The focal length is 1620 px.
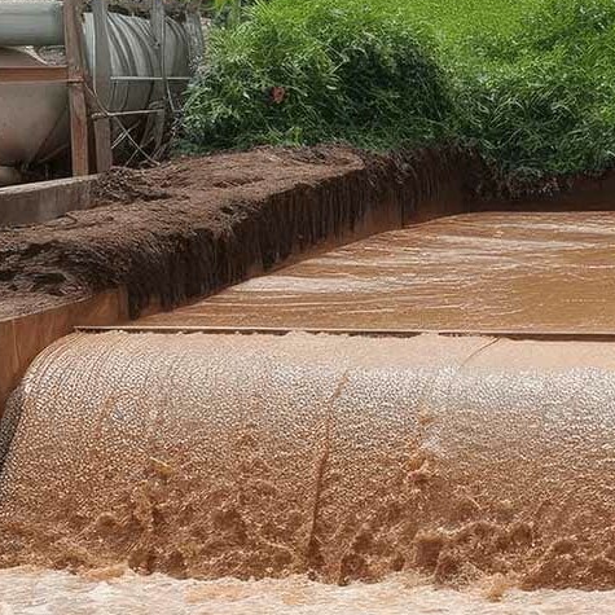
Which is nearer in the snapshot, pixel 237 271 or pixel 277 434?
pixel 277 434

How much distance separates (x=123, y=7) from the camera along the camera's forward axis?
15395mm

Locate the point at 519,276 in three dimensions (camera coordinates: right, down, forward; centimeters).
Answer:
(167, -25, 1273)

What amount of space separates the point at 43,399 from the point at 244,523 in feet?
4.26

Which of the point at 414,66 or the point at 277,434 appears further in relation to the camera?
the point at 414,66

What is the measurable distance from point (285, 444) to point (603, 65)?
14333 millimetres

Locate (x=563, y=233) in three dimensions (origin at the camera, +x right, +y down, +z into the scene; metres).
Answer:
(2.61, -0.75, 16.46)

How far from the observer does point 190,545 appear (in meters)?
7.21

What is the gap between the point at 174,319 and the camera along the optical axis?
9.98 m

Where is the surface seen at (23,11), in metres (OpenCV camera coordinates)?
(-2.30, -2.41, 13.43)

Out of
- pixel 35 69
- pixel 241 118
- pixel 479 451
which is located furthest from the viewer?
pixel 241 118

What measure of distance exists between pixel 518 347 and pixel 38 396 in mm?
2345

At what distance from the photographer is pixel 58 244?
9.14 metres

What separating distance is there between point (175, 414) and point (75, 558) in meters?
0.82

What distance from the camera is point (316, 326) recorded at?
9275 millimetres

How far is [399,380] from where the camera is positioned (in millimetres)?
7497

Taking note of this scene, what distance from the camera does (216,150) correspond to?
16130mm

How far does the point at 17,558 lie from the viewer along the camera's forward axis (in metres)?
7.41

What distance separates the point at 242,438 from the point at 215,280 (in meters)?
3.91

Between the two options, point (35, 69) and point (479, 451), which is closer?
point (479, 451)

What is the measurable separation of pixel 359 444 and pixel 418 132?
37.1 feet

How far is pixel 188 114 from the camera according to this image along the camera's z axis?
16.3 meters

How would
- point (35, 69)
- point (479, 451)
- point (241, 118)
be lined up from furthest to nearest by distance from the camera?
1. point (241, 118)
2. point (35, 69)
3. point (479, 451)
